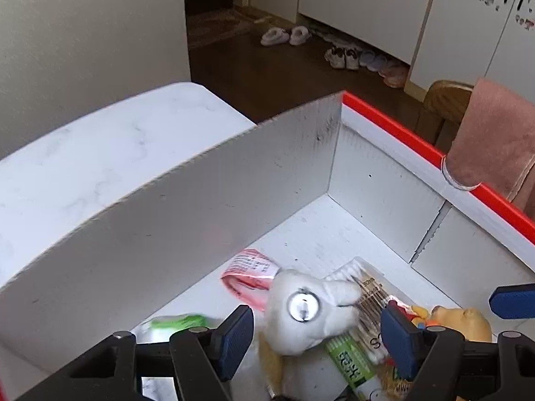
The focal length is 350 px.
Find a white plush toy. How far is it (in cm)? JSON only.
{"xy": [307, 310], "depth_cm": 18.8}
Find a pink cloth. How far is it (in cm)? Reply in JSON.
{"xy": [509, 146], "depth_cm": 43.4}
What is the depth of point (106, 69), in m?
0.875
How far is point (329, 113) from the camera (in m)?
0.236
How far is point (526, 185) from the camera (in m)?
0.423
